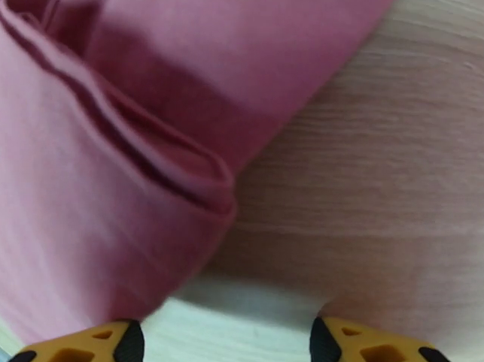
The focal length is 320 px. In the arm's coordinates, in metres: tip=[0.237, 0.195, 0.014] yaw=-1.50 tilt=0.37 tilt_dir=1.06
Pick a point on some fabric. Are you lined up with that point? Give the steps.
Fabric: at (98, 85)
Going straight down, the gripper lands at: (236, 320)
Error right in the image ≈ -0.036 m
Error up in the image ≈ 0.075 m
Image right, in the arm's axes = (cos(yaw), sin(yaw)) = (cos(-1.50), sin(-1.50)) = (0.071, -0.997)
Image up, in the arm's axes = (-sin(yaw), cos(yaw)) = (0.997, 0.071)
Move = error right * image right + error up * image up = -0.036 * (0.071, -0.997) + 0.075 * (0.997, 0.071) = (0.072, 0.041) m
Target = tip + move = (0.237, 0.195) + (0.072, 0.041) = (0.309, 0.236) m
Distance to move = sqrt(0.072^2 + 0.041^2) = 0.083 m
Lined up (within 0.02 m)? 0.083 >= 0.02, so no
